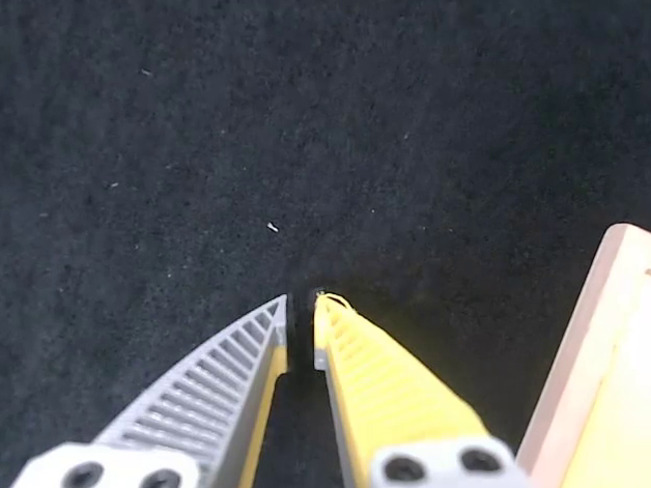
**Question:** Determine whether the point at (339, 252) is positioned at a distance of less than 80 mm from the camera. Return JSON.
**Answer:** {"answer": false}

**Question:** What's the camera's distance to the point at (313, 225)? In millimetres, please. Return JSON.
**Answer:** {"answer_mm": 134}

**Question:** What's the spatial distance between the point at (221, 297) and the point at (52, 60)? In millimetres, please. Return JSON.
**Answer:** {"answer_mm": 80}

